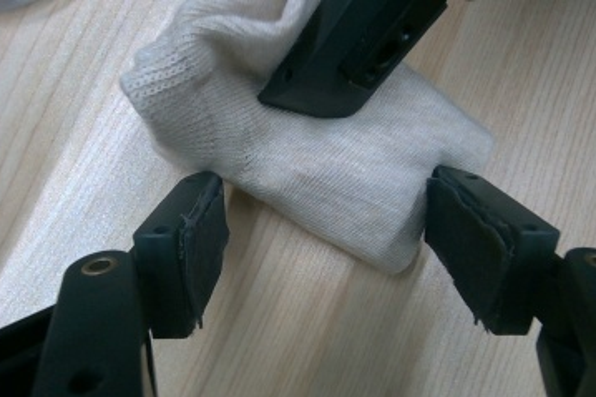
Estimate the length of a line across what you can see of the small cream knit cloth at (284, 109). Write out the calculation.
Actual span ~ 7.1 cm
Endpoints: (170, 25), (422, 212)
Span in pixels = sqrt((422 - 170)**2 + (212 - 25)**2) = 314 px
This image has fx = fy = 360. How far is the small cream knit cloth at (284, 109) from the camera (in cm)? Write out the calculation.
Distance = focal length * actual span / span in pixels = 360 * 7.1 / 314 = 8.1 cm
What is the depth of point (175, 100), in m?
0.07
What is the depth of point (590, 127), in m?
0.12
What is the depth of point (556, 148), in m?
0.12
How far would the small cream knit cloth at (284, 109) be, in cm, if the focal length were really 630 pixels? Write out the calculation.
Distance = focal length * actual span / span in pixels = 630 * 7.1 / 314 = 14.2 cm
